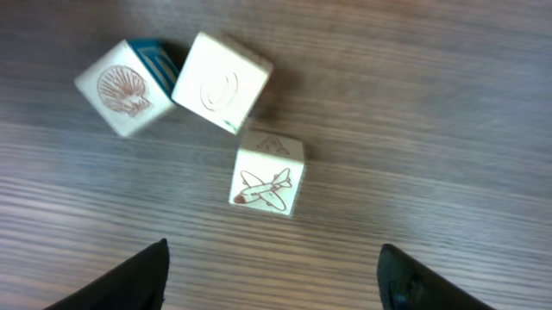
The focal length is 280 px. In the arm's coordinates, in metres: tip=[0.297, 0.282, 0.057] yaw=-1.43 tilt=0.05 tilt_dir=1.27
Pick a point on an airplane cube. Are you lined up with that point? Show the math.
Airplane cube: pixel (269, 168)
Spot straight below the gripper: (277, 198)
Offset right in the picture ≈ -0.004 m
Offset up in the picture ≈ 0.016 m
Picture right, in the arm's axes = (cos(yaw), sin(yaw)) = (cos(-1.43), sin(-1.43)) = (0.140, -0.990)
Picture up, in the arm's axes = (-sin(yaw), cos(yaw)) = (0.990, 0.140)
Move = offset right × picture right + offset up × picture up = -0.004 × (0.140, -0.990) + 0.016 × (0.990, 0.140) = (0.015, 0.006) m
Target = tip + move = (0.297, 0.282) + (0.015, 0.006) = (0.312, 0.288) m
Length of the move = √(0.015² + 0.006²) = 0.016 m
Lined up (within 0.02 m)? 0.016 < 0.02, so yes
